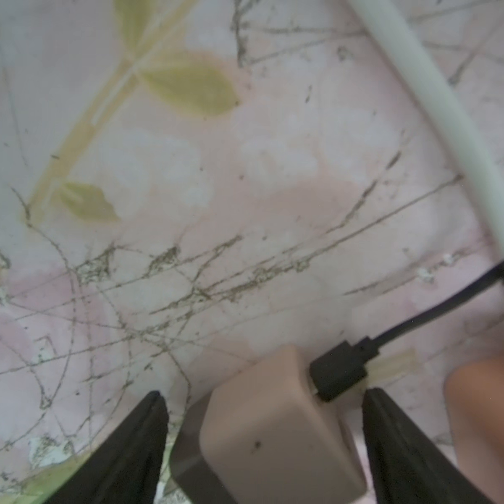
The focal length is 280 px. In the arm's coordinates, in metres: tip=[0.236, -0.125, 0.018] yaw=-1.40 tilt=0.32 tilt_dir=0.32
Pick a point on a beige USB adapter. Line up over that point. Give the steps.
Beige USB adapter: pixel (273, 437)
Spot straight below the gripper: (265, 405)
Gap right in the image ≈ 0.004 m
Gap up in the image ≈ 0.003 m
Image right, in the arm's axes = (cos(yaw), sin(yaw)) = (cos(-1.40), sin(-1.40)) = (0.170, -0.985)
Image up, in the arm's axes = (-sin(yaw), cos(yaw)) = (0.985, 0.170)
Move = gap right · image right + gap up · image up = 0.004 · (0.170, -0.985) + 0.003 · (0.985, 0.170) = (0.004, -0.003) m
Target = tip + move = (0.236, -0.125) + (0.004, -0.003) = (0.240, -0.128) m
Length of the move = √(0.004² + (-0.003)²) = 0.005 m
Lined up to begin with (within 0.02 m)? 0.005 < 0.02, so yes
